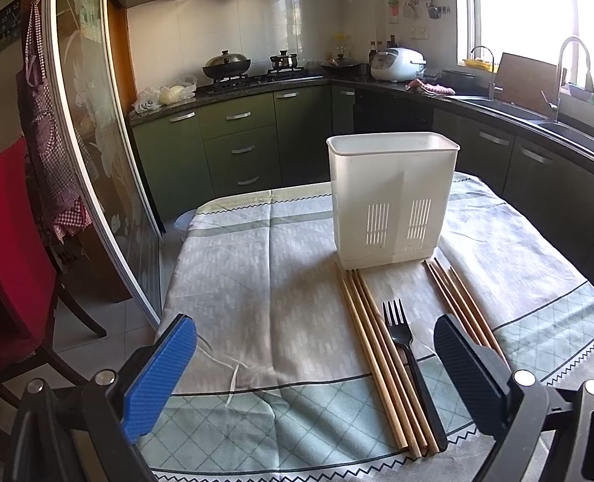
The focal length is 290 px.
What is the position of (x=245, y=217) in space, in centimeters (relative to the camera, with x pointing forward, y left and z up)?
(49.3, 9.0, 4.0)

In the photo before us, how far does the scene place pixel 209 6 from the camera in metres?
1.50

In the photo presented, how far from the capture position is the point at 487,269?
330 mm

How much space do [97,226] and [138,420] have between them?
887mm

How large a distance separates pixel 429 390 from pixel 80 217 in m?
1.30

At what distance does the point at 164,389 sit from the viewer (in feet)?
0.27

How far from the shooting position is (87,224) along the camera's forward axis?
101.5 cm

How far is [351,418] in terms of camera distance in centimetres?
21.2

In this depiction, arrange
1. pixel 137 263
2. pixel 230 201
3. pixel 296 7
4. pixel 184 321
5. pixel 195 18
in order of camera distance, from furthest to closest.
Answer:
pixel 296 7, pixel 195 18, pixel 137 263, pixel 230 201, pixel 184 321

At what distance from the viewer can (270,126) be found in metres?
1.70

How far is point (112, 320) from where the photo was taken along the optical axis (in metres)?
1.22

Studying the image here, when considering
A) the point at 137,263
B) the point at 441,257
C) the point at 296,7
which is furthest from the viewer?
the point at 296,7

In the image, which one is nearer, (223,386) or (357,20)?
(223,386)

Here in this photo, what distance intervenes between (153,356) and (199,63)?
222.6 centimetres

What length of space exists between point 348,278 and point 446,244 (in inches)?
6.34

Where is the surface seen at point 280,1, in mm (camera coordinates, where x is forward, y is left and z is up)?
(1652, 165, 1850)

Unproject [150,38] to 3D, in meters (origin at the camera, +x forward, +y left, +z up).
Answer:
(1.475, 1.076, 1.428)

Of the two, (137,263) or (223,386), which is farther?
(137,263)

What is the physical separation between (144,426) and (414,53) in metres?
1.85

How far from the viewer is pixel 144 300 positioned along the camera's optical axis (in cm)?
95.2

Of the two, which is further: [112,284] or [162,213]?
[162,213]

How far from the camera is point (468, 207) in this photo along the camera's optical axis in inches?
17.80

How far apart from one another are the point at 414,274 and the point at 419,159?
148 millimetres
